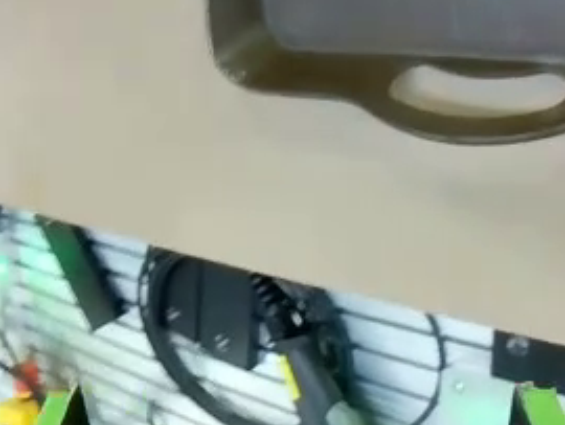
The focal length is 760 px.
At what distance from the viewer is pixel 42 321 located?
2.996 feet

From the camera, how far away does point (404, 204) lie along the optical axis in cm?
38.0

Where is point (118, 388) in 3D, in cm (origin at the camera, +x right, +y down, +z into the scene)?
(-19.0, 20.4, 85.1)

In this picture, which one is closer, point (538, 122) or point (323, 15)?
point (538, 122)

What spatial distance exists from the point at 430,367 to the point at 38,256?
0.507 metres

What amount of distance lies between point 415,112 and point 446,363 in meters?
0.294

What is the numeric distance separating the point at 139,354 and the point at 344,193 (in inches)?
18.76

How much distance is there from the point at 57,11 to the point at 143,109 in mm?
104

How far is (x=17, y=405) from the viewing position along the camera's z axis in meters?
0.888

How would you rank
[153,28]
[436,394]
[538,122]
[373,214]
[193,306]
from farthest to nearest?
[193,306], [436,394], [153,28], [373,214], [538,122]

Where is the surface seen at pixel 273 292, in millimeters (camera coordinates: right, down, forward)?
(-8, 65, 618)

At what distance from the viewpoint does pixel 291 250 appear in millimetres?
434

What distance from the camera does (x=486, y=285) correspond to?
36.3cm

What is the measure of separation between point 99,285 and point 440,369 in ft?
1.297

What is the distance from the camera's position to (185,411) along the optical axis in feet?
2.579

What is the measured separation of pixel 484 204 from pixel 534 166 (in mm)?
33

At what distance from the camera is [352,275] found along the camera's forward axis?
41.2 cm

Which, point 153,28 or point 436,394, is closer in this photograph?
point 153,28

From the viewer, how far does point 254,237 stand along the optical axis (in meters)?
0.449

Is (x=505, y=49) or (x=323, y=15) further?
(x=323, y=15)

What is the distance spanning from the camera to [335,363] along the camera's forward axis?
24.51 inches

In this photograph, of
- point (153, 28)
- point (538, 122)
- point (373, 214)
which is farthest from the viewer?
point (153, 28)

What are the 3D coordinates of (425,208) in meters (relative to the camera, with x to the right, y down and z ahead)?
(0.071, -0.002, 0.372)
